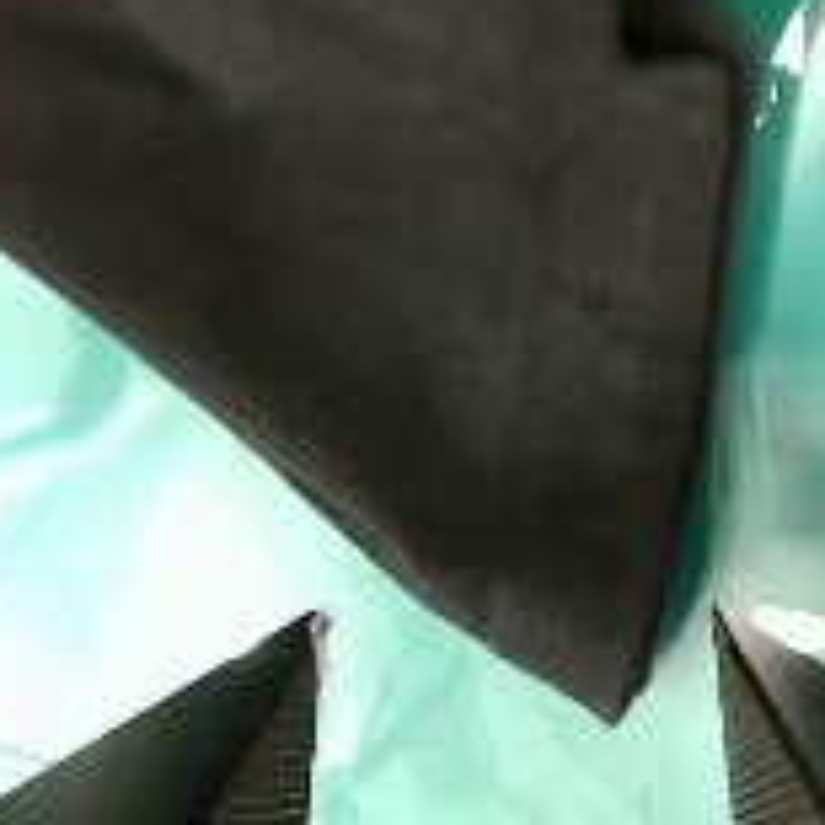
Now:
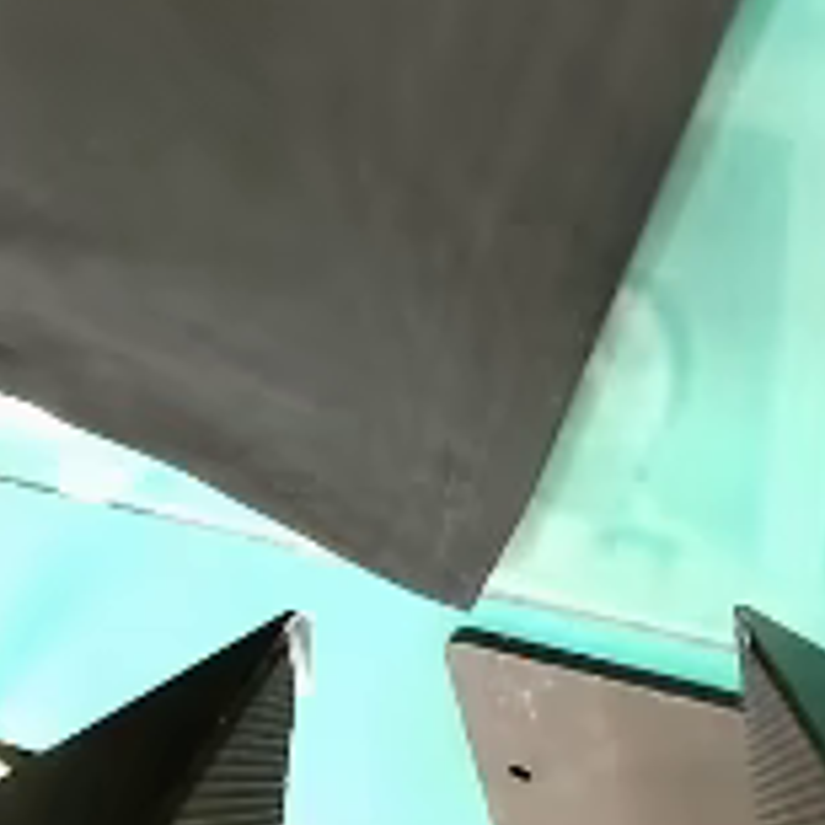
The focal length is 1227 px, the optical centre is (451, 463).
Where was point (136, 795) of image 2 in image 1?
on the gripper
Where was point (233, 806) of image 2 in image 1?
on the gripper
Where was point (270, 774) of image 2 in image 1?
on the gripper
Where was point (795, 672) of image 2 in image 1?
on the gripper
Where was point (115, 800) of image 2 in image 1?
on the gripper
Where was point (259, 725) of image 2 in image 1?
on the gripper
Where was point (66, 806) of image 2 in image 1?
on the gripper
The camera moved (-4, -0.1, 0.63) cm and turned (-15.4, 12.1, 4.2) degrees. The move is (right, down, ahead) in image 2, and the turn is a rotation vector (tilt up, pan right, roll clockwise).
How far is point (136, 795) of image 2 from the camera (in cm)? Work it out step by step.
Match in image 1: it moves with the camera, so can't triangulate
Estimated depth ≈ 11.2 cm
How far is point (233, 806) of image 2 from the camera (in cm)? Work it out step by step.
Match in image 1: it moves with the camera, so can't triangulate
Estimated depth ≈ 13.9 cm
